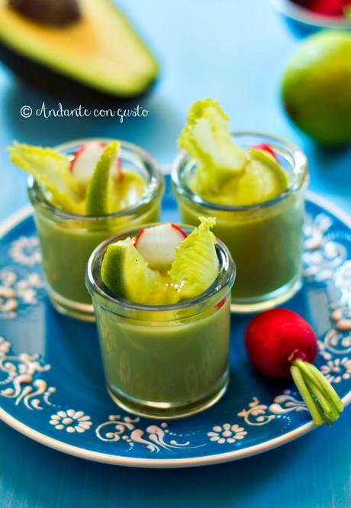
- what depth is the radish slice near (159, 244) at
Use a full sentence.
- From where the picture was taken, the radish slice near (159, 244) is about 475 millimeters away.
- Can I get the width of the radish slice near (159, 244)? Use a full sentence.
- The radish slice near (159, 244) measures 18 millimeters across.
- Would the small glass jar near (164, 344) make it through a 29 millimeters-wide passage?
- Nope.
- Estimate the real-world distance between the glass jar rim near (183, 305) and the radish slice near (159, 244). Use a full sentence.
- The distance from the glass jar rim near (183, 305) to the radish slice near (159, 244) is 30 millimeters.
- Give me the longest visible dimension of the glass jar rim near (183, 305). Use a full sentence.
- A ruler laid along the glass jar rim near (183, 305) would read about 58 millimeters.
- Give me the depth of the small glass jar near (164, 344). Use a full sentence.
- Looking through the camera, the small glass jar near (164, 344) is about 465 millimeters away.
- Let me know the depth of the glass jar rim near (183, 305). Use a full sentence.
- The distance between the lens and the glass jar rim near (183, 305) is 457 millimeters.
